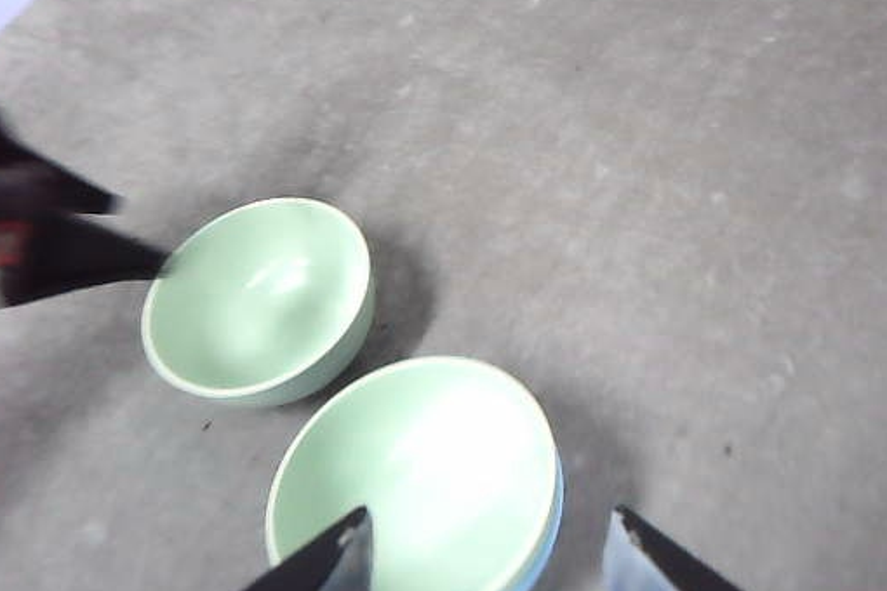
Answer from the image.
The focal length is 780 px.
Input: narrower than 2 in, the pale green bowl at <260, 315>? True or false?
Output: False
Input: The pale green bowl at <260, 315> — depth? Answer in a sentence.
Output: The depth of the pale green bowl at <260, 315> is 0.499 m.
